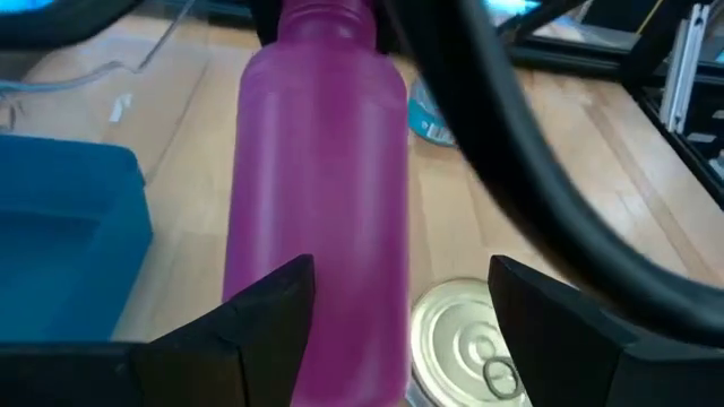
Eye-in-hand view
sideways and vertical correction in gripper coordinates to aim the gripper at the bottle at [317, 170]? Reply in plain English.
The sideways and vertical offset from the gripper's axis to the bottle at [317, 170] is 2.6 centimeters left and 2.5 centimeters up.
